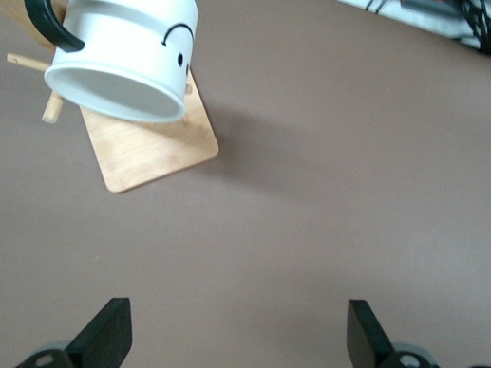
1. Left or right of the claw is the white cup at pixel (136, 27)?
left
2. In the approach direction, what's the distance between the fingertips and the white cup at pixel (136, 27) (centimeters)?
7.7
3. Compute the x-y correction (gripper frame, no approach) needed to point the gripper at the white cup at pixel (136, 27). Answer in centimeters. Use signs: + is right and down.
[-6.8, -15.2]
